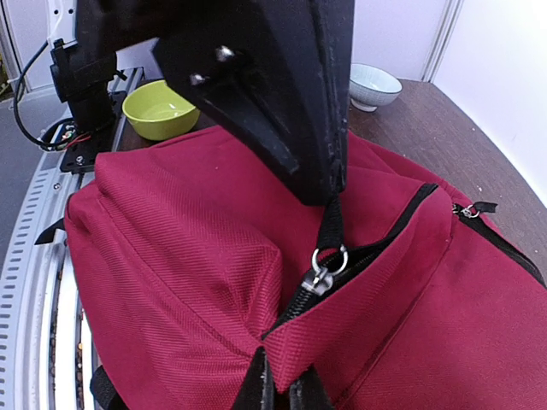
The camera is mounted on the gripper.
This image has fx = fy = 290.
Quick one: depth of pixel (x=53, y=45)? 0.231 m
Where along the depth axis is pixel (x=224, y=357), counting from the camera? 0.104 m
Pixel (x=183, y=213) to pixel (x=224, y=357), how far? 0.065 m
